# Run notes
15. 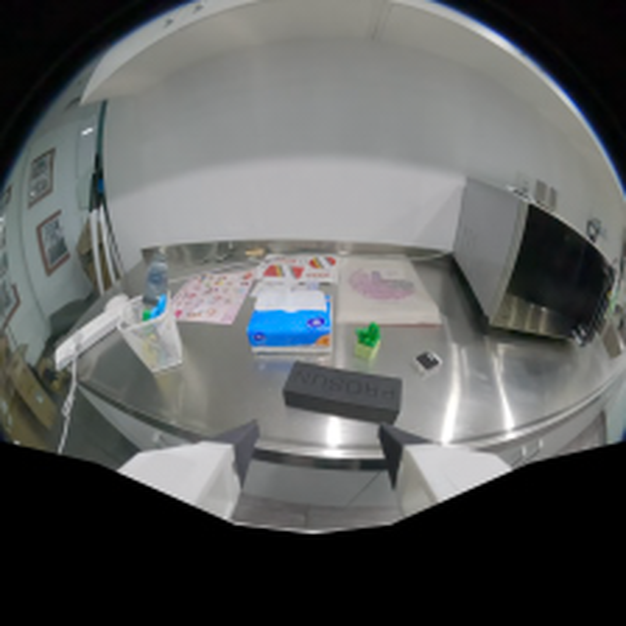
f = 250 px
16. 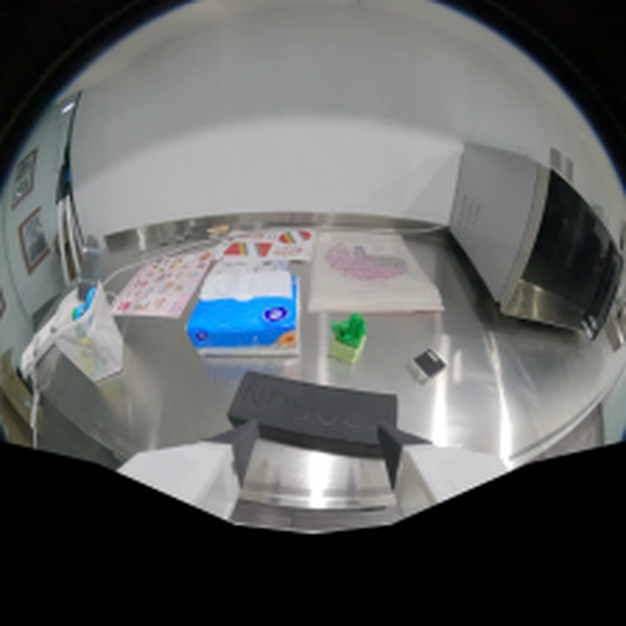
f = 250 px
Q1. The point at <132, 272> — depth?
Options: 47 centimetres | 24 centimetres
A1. 47 centimetres

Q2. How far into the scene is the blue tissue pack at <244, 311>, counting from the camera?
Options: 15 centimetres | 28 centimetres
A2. 28 centimetres

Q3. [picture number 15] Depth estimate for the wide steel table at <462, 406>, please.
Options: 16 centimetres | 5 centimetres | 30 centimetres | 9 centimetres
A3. 30 centimetres

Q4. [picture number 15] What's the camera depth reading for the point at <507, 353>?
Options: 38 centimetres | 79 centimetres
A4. 38 centimetres

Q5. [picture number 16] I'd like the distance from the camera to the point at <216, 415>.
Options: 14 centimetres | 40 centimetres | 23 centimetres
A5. 23 centimetres

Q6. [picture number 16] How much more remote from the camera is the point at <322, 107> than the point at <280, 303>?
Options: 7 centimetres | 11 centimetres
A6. 11 centimetres

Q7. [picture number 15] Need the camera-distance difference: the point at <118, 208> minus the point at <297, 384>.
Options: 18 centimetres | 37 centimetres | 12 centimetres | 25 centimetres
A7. 37 centimetres

